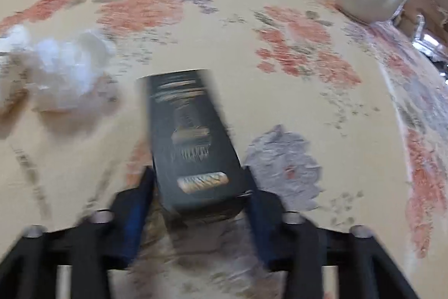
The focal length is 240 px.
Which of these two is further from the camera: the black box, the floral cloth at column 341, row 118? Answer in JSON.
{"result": "floral cloth"}
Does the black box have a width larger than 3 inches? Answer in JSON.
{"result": false}
